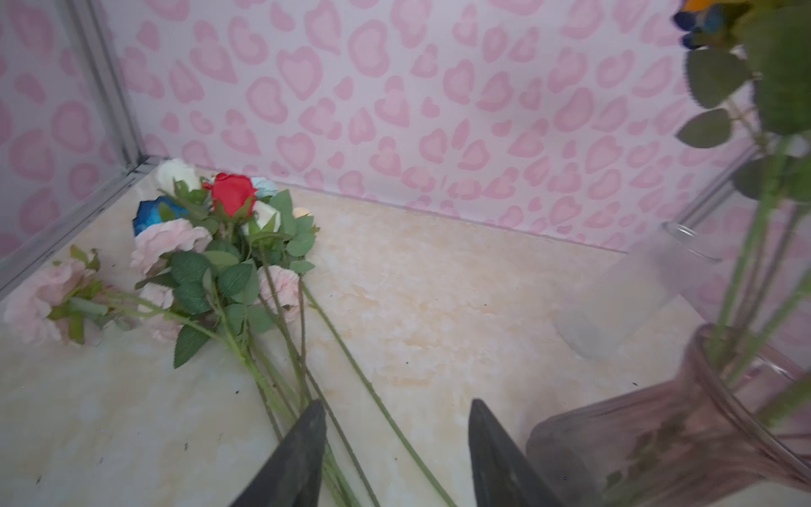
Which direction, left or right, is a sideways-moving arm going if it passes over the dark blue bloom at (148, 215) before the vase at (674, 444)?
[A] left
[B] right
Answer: [B]
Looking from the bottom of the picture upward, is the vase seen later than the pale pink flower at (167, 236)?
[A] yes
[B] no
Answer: [B]
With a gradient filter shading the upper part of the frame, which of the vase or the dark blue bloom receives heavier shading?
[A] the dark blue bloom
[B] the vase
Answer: [A]
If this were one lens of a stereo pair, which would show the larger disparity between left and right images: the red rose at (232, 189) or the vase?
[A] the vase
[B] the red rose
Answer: [A]
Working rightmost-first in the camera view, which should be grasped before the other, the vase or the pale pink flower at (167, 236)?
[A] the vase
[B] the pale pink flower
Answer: [A]
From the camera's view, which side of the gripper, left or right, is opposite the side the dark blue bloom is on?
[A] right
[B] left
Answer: [A]
